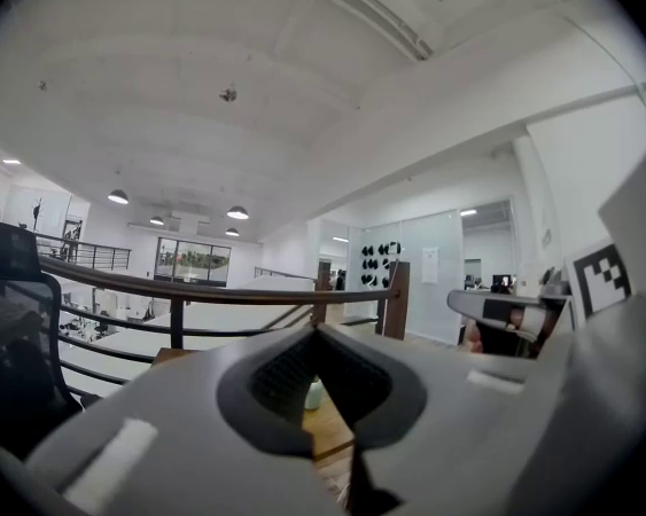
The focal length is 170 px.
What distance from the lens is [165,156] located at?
257.3 centimetres

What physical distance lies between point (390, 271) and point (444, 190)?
2532 mm

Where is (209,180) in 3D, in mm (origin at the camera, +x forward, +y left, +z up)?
(3758, 3042, 2053)

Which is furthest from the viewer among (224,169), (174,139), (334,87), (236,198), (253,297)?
(236,198)

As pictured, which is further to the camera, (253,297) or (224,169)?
(224,169)

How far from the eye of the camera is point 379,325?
1.386 meters

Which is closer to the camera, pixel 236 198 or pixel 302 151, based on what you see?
pixel 302 151

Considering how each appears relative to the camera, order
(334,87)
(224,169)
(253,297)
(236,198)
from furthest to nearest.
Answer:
(236,198), (224,169), (334,87), (253,297)

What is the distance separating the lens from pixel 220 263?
5.546m

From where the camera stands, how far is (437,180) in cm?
290.0

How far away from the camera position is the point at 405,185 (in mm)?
3349

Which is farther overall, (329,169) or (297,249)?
(297,249)

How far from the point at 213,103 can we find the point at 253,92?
27.71 inches

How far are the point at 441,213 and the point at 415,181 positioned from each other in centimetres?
84.6

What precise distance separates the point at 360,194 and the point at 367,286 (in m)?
2.831

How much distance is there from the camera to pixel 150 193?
351.7 centimetres

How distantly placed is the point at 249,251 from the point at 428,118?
20.178 feet

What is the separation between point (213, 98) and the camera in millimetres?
1662

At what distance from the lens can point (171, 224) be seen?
4666 millimetres

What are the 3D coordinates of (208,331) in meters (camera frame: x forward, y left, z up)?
(0.730, 0.565, -0.386)

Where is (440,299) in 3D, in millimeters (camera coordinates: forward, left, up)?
(2861, -2150, -798)

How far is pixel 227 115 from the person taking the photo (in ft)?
6.740

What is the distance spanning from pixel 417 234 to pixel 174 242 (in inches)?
287.55
